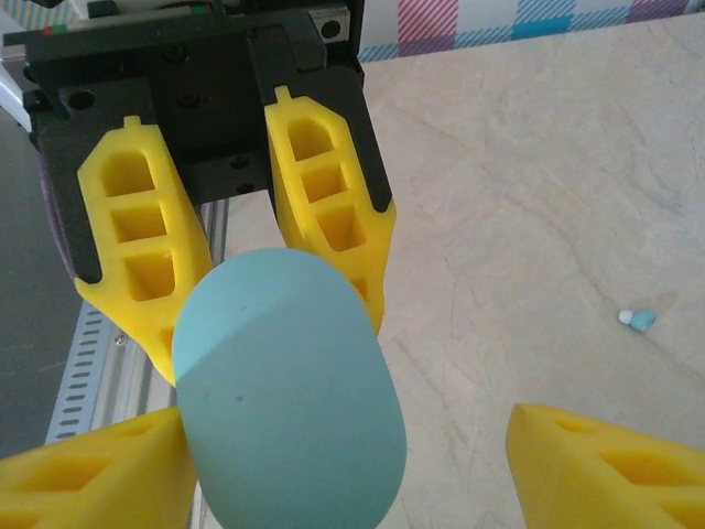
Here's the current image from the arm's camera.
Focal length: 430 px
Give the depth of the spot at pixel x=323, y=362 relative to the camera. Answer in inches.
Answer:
3.2
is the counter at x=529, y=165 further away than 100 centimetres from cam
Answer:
no
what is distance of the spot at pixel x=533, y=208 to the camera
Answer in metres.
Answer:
0.449
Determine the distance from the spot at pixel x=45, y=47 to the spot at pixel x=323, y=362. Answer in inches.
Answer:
3.8
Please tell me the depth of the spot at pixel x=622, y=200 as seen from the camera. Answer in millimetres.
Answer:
441
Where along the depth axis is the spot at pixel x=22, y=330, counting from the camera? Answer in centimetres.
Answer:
44.5
